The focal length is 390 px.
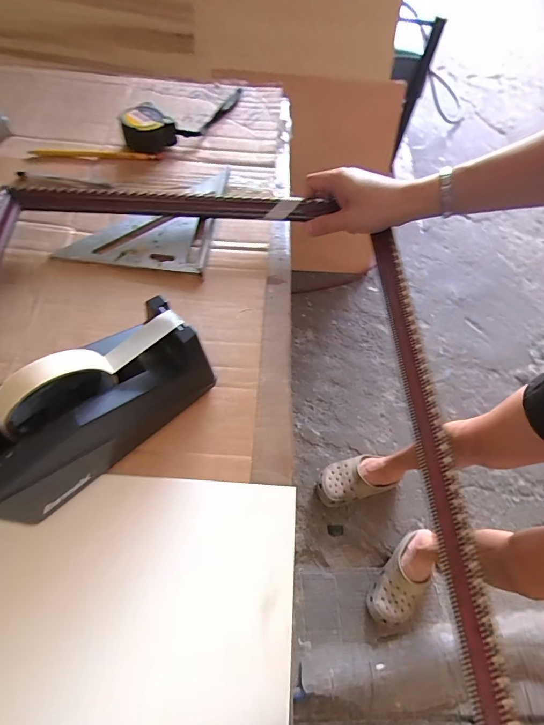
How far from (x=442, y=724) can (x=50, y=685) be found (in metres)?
0.994

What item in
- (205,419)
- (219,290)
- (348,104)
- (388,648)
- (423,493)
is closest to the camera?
(205,419)

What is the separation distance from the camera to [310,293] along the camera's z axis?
1.406 meters

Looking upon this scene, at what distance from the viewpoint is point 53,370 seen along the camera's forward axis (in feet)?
0.864

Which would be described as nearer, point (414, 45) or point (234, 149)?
point (234, 149)

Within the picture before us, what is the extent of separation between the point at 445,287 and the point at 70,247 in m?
1.374

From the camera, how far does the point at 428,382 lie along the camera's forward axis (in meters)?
1.310

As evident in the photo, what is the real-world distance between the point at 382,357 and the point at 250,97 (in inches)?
35.55

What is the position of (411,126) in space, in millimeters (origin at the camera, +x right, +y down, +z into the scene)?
(646, -1095, 1793)

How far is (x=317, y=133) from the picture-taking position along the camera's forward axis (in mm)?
1295

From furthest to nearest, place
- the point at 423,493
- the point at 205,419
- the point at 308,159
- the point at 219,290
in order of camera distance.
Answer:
the point at 308,159, the point at 423,493, the point at 219,290, the point at 205,419

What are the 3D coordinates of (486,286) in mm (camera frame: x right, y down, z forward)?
(837, -299, 1509)

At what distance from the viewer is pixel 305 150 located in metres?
1.330

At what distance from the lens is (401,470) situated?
3.398 feet

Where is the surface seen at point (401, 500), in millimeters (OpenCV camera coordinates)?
(367, 393, 1099)

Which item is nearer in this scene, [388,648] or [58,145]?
[58,145]

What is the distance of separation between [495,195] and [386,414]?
2.959 ft

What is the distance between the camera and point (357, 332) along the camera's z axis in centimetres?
136.3

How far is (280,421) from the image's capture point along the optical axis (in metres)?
0.385

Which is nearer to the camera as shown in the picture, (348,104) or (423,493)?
(423,493)

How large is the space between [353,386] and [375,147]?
2.990 ft

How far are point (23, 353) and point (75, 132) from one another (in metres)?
0.376

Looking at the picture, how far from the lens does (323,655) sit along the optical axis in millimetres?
913
